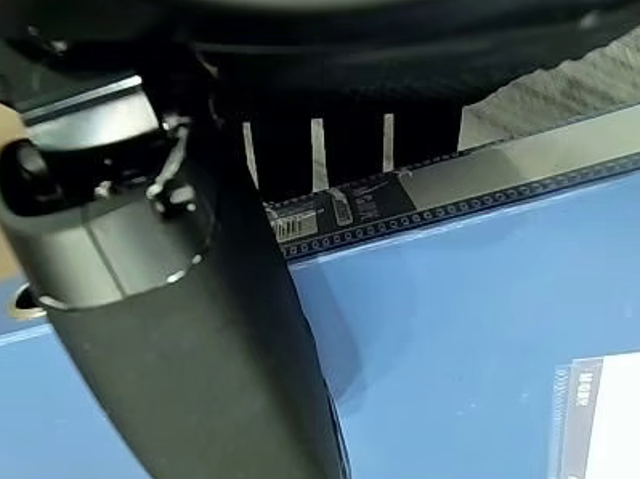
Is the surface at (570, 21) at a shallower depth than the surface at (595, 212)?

Yes.

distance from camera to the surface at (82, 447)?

Roughly 4.2 inches.

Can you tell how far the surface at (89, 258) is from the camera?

Roughly 2.0 inches.

